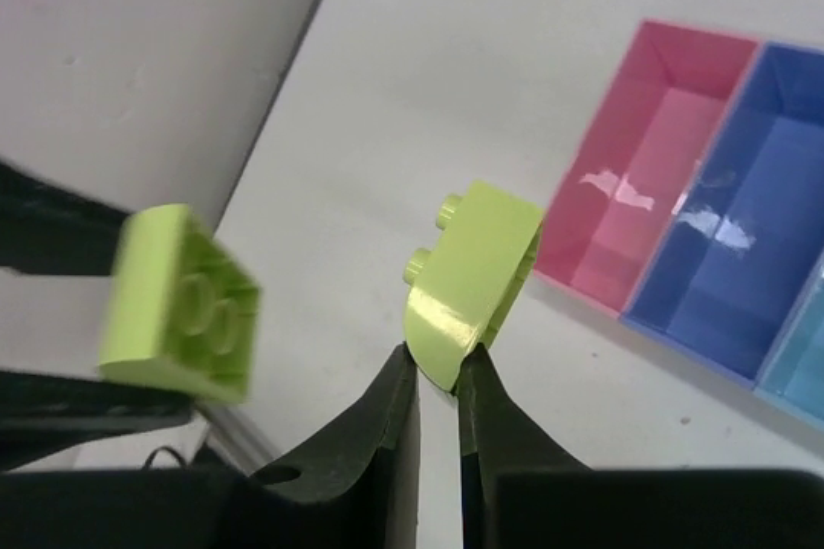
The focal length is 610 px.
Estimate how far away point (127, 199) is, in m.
0.663
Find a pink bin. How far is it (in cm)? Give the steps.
Position in the image: (679, 77)
Opposite edges: (571, 289), (703, 31)
Span in the image = sqrt((703 - 571)^2 + (289 - 31)^2) = 290 px
True span ≈ 17.8 cm
Distance from the camera = focal length * true span / span in the image = 610 * 17.8 / 290 = 37.4 cm
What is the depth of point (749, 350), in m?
0.347
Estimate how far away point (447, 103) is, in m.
0.523
